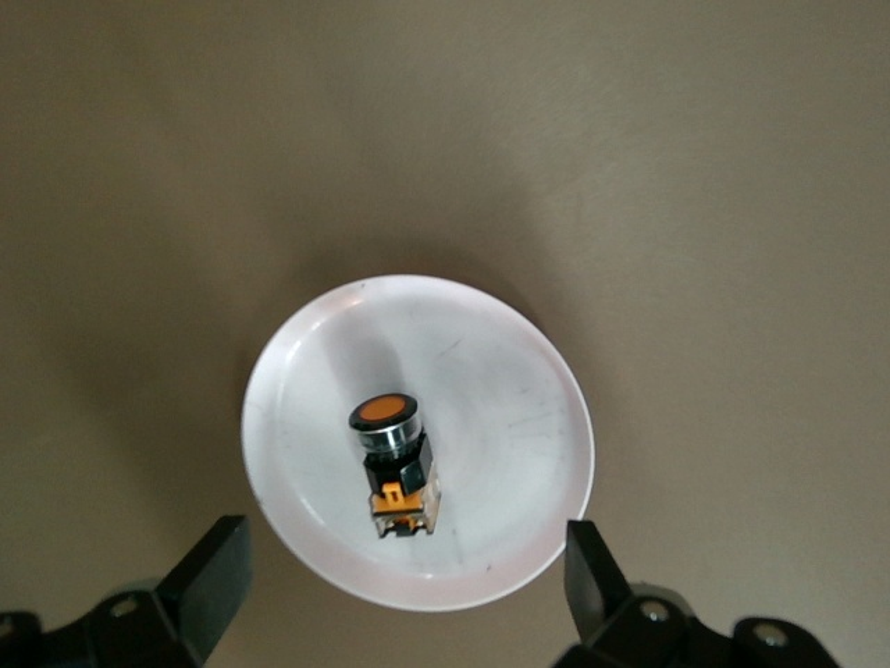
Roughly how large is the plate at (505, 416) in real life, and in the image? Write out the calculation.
Real size ≈ 18.6 cm
Edges: (242, 443), (593, 443)
Size in the image = 593 − 242 = 351 px
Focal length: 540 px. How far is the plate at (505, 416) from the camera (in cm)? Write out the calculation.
Depth = focal length × real size / size in the image = 540 × 18.6 / 351 = 28.6 cm
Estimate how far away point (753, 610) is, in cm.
29.1
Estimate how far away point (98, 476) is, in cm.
33.2
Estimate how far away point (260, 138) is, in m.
0.274
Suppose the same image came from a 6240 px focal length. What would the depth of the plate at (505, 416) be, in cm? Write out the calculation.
Depth = focal length × real size / size in the image = 6240 × 18.6 / 351 = 330.7 cm
